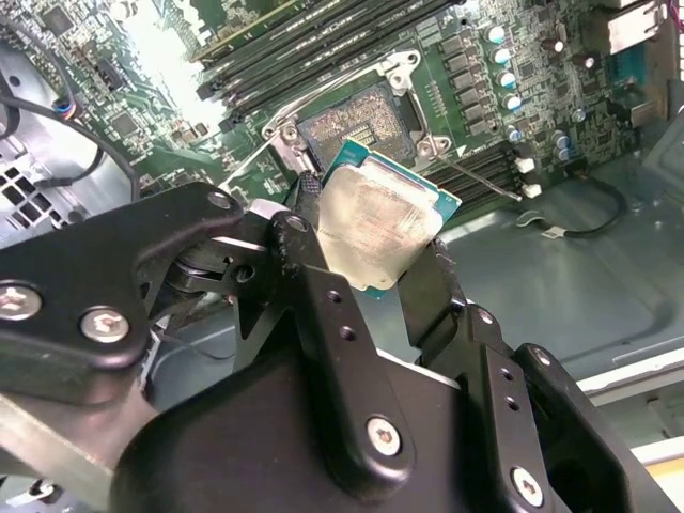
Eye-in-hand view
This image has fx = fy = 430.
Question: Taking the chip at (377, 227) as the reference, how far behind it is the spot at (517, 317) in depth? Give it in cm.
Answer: 8.2 cm

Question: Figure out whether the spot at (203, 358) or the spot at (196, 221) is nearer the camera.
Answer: The spot at (196, 221)

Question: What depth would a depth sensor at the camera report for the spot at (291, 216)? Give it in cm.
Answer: 11.8 cm

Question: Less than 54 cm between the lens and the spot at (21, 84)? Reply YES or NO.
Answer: YES

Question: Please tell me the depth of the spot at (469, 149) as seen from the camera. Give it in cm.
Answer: 27.0 cm

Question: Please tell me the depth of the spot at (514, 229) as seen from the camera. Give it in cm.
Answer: 28.2 cm

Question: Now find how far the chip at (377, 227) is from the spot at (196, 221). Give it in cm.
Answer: 6.8 cm

